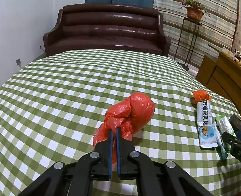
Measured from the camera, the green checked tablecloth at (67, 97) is 21.3 cm away.
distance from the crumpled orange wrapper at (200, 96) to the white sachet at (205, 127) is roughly 7.7 cm
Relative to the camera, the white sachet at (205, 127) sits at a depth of 16.9 cm.
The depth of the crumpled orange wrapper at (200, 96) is 21.5 cm.
